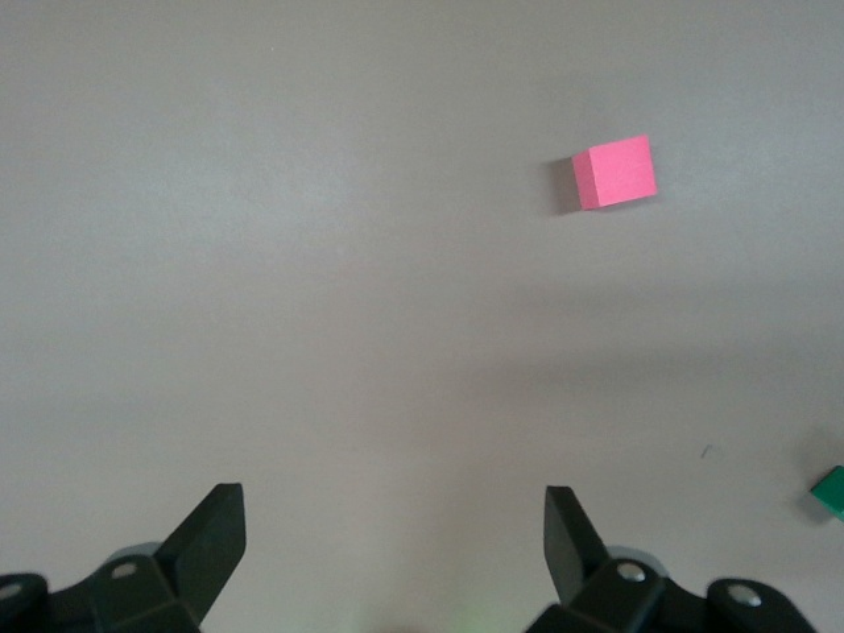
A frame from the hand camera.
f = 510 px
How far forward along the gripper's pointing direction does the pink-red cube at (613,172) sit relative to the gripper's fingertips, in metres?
0.36 metres
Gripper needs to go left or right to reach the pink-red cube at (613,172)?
right
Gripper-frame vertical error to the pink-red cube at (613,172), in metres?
0.18 metres up
